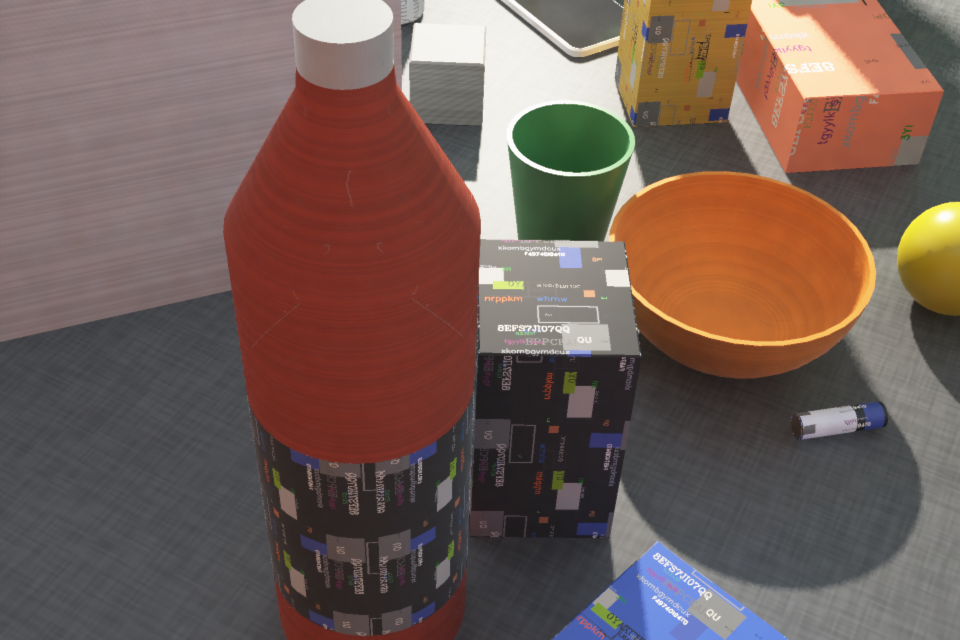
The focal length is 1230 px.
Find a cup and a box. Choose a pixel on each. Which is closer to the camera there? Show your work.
Cup: pixel (568, 150), depth ≈ 76.2 cm
Box: pixel (551, 387), depth ≈ 53.5 cm
Depths: 53.5 < 76.2
Answer: box
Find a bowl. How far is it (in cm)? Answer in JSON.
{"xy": [742, 272], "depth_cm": 74.6}
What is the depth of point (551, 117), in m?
0.748
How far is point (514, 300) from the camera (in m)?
0.545
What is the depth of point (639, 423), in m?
0.669
